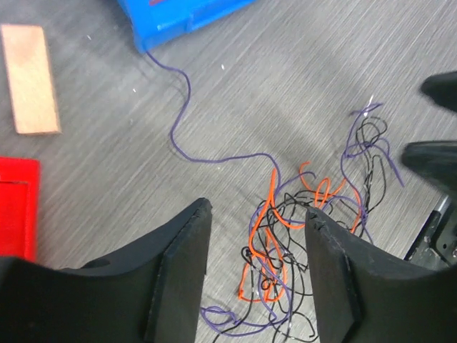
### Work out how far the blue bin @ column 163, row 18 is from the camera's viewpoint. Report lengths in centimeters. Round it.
21

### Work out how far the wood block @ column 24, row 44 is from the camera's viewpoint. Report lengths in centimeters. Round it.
21

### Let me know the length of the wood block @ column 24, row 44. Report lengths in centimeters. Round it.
8

